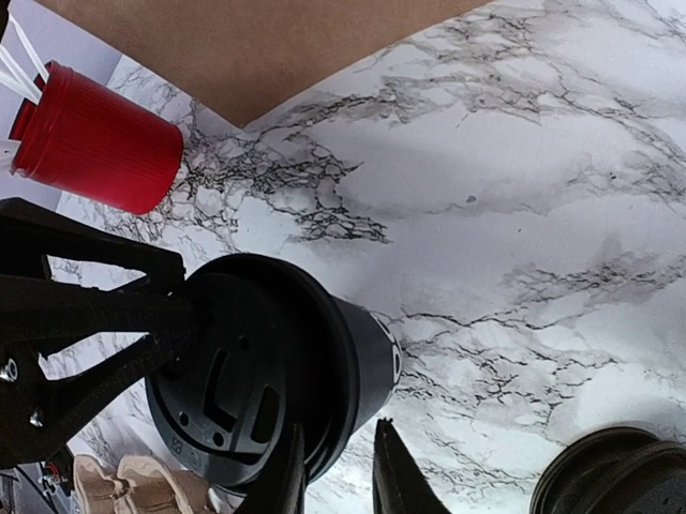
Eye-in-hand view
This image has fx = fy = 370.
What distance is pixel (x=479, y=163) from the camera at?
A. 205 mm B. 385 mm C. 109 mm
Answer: A. 205 mm
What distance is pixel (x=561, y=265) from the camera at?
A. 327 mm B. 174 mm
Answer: B. 174 mm
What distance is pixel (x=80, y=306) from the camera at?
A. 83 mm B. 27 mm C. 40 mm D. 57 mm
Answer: A. 83 mm
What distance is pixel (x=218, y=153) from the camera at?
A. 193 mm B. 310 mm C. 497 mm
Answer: B. 310 mm
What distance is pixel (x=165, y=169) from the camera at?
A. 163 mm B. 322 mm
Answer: B. 322 mm
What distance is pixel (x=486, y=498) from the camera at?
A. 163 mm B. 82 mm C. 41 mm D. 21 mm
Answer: A. 163 mm
